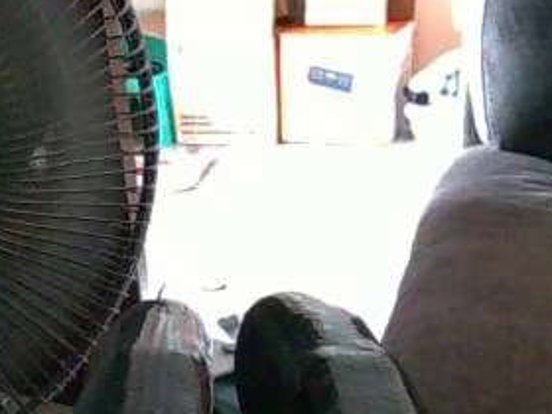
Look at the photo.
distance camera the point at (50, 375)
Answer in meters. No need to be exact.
Roughly 0.42 meters.
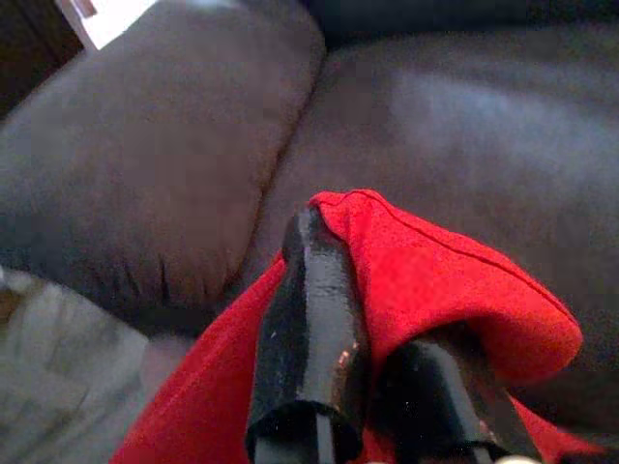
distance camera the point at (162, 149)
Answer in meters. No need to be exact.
Roughly 0.36 meters.
